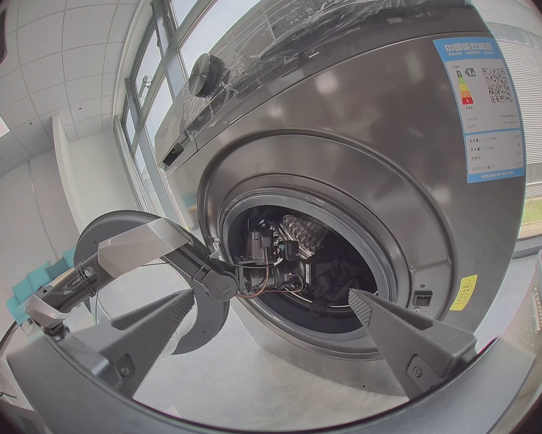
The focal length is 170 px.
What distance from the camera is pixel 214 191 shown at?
0.28 meters

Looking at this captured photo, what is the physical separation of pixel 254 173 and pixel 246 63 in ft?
0.41

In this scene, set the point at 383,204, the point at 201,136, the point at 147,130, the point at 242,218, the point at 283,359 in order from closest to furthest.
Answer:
the point at 383,204, the point at 201,136, the point at 242,218, the point at 283,359, the point at 147,130

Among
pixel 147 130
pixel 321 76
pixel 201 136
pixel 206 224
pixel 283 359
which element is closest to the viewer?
pixel 321 76

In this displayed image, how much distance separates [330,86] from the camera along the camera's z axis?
107 millimetres

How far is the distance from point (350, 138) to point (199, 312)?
46.3 cm

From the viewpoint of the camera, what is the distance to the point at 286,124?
0.479 ft

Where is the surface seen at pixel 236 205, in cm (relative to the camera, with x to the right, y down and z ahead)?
(-5.3, -1.8, 25.4)

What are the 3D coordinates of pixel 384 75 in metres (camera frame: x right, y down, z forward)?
(0.084, -0.101, 0.080)

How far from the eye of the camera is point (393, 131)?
0.10 metres

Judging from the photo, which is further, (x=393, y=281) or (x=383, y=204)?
(x=393, y=281)

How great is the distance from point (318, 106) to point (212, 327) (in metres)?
0.52

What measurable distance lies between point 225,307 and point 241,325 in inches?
18.03

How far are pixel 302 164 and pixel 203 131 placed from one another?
6.08 inches

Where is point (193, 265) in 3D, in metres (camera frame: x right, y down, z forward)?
(-0.130, 0.082, 0.257)

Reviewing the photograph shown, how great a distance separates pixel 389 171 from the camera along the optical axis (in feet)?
0.38

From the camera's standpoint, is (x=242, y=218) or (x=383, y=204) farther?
(x=242, y=218)

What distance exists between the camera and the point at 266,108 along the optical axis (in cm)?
14.7

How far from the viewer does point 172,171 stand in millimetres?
338

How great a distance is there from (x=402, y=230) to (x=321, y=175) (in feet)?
0.31

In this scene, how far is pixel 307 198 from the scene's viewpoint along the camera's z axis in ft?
0.57

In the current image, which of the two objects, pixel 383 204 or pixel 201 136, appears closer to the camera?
pixel 383 204

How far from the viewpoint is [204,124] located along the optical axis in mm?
202
